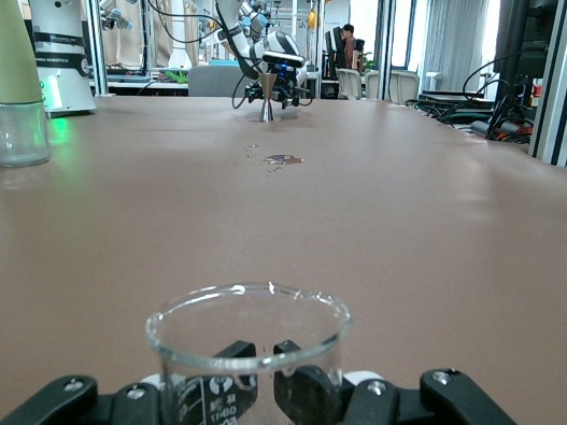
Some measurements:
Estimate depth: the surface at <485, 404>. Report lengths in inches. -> 3.6
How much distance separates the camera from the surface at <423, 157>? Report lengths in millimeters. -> 676
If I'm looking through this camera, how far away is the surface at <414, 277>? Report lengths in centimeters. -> 29.8
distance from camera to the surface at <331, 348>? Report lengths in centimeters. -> 11.4
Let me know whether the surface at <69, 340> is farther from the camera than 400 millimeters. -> no
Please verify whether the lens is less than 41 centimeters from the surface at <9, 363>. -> yes
